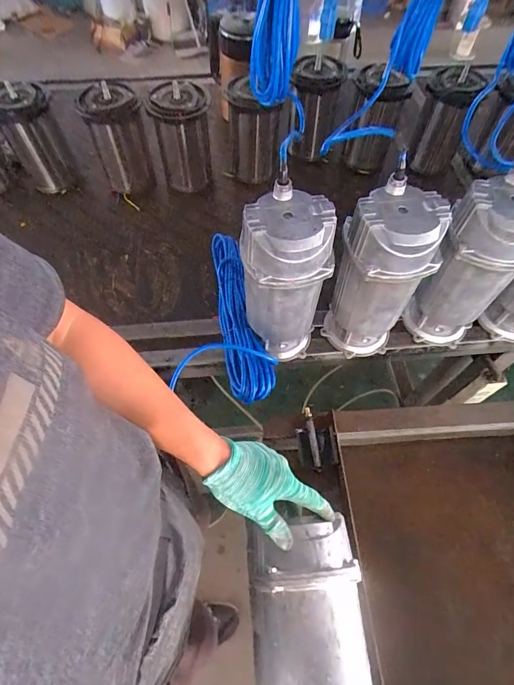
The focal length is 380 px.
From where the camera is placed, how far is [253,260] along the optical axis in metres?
0.524

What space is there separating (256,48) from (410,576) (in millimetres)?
1059

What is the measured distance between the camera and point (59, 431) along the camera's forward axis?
0.254 metres

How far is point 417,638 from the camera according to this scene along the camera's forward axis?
0.741 metres

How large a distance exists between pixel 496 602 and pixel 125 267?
0.995m

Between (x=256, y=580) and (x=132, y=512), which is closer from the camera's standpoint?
(x=132, y=512)

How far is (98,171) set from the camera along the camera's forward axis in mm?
950

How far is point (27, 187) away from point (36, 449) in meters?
1.013

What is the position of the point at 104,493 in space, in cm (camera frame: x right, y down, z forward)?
(-12.0, 11.9, 29.7)

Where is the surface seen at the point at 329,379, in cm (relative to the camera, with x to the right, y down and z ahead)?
(29.6, 15.1, 153.6)

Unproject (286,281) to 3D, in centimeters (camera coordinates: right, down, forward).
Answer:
(4.1, -8.5, 52.4)

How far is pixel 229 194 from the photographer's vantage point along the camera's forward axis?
1047 millimetres

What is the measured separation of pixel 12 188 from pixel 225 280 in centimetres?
66.7

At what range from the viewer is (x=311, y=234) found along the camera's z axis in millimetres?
481

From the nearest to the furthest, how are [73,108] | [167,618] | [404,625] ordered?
[167,618]
[404,625]
[73,108]

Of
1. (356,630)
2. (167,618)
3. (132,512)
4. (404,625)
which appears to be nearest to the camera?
(132,512)

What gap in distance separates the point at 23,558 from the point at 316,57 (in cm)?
106.9

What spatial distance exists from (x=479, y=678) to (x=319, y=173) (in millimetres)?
1234

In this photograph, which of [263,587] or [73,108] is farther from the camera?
[73,108]

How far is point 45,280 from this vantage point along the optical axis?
38.8 centimetres

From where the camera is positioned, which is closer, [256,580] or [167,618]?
[167,618]

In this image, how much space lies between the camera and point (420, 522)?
77.9 cm

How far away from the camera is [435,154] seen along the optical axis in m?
0.993
